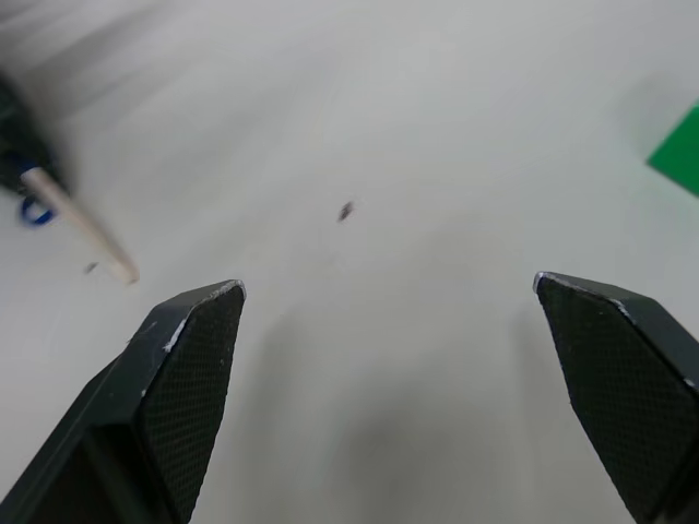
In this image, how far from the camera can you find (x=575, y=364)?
8.6 centimetres

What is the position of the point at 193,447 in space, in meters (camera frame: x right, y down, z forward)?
(-0.026, 0.032, 0.071)

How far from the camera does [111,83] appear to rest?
7.56 inches

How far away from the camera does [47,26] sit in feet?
0.710

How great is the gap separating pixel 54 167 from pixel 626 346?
19.2 centimetres

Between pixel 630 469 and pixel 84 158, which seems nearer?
pixel 630 469

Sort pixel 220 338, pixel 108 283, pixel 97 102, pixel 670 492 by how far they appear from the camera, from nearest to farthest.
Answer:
pixel 670 492
pixel 220 338
pixel 108 283
pixel 97 102

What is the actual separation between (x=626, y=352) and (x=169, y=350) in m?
0.073

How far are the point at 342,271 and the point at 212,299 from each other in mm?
60

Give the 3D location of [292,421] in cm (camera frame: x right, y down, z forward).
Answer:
(-1.4, 3.9, 10.3)

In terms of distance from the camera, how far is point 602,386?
7.6 centimetres

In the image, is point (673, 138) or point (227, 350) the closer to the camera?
point (227, 350)

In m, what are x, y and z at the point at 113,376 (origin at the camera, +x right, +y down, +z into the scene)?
(-0.034, 0.017, 0.061)

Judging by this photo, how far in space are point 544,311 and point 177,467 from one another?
0.082 meters

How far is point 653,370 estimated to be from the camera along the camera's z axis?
6.3cm

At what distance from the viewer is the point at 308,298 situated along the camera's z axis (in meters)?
0.131

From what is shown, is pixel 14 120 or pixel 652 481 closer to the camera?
pixel 652 481

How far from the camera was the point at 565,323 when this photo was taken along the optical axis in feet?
0.295

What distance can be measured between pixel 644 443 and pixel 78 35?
0.894 ft

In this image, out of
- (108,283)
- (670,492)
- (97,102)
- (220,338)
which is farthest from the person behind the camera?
(97,102)

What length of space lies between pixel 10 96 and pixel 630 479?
0.673 ft

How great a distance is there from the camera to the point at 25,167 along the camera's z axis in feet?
0.506

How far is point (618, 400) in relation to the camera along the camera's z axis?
0.072 metres
